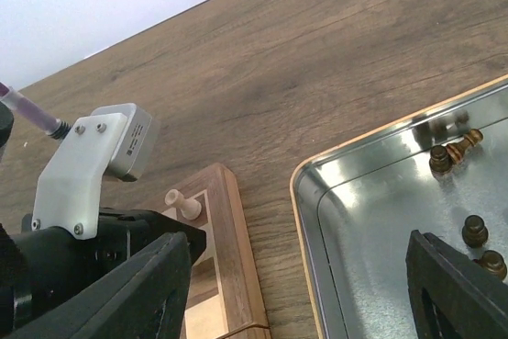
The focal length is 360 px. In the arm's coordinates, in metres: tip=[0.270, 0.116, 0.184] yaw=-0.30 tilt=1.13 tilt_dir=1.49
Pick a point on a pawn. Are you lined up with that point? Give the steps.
Pawn: at (190, 209)
Spot straight below the gripper: (413, 335)
Error right in the picture ≈ -0.160 m
Error up in the picture ≈ 0.096 m
Picture right, in the arm's axes = (cos(yaw), sin(yaw)) = (cos(-0.30), sin(-0.30)) = (0.955, -0.296)
Picture up, in the arm's axes = (-sin(yaw), cos(yaw)) = (0.296, 0.955)
Move = error right × picture right + error up × picture up = -0.160 × (0.955, -0.296) + 0.096 × (0.296, 0.955) = (-0.124, 0.139) m
Target = tip + move = (0.270, 0.116) + (-0.124, 0.139) = (0.146, 0.255) m
Length of the move = √((-0.124)² + 0.139²) = 0.186 m
Lined up (within 0.02 m)? 0.186 ≥ 0.02, so no
